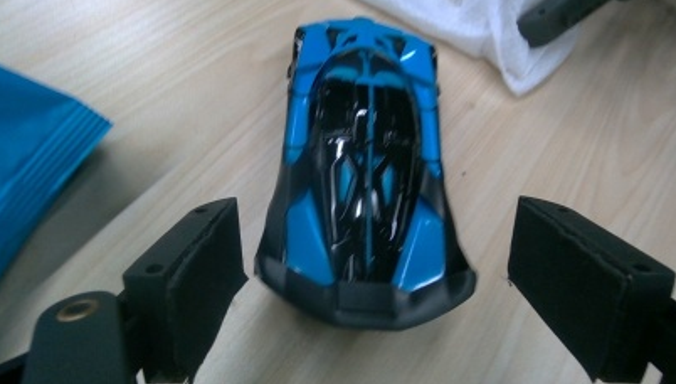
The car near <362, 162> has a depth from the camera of 12.9 cm.
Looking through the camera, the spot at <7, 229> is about 11.3 cm away.
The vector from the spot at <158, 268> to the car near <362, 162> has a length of 8.0 cm.
